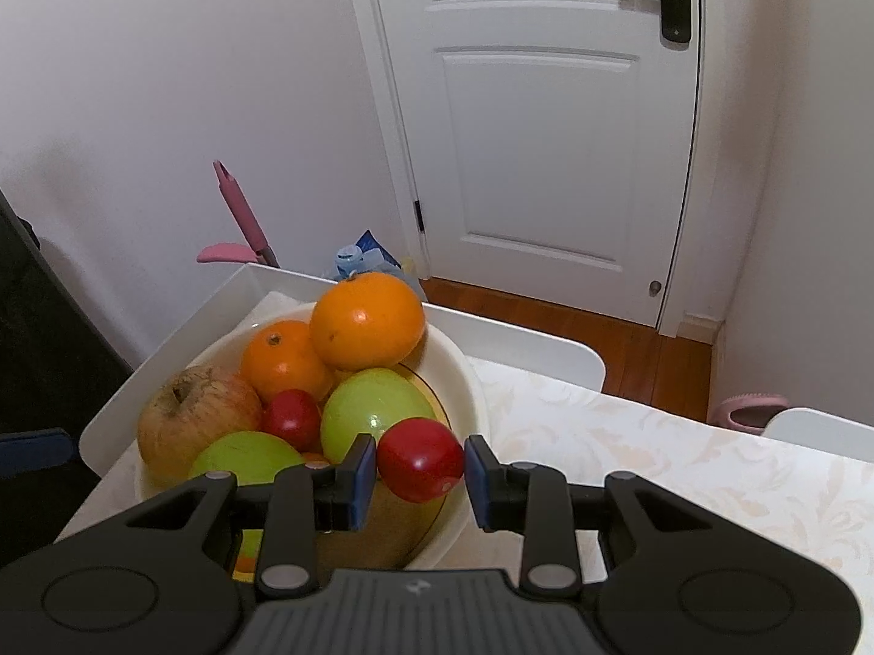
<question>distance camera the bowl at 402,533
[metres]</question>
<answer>That's 0.181 metres.</answer>
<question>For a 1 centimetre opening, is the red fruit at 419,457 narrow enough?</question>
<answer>no</answer>
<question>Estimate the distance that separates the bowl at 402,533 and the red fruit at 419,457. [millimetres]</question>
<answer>Looks like 66 millimetres.</answer>
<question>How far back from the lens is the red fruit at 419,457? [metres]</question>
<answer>0.136 metres from the camera.</answer>
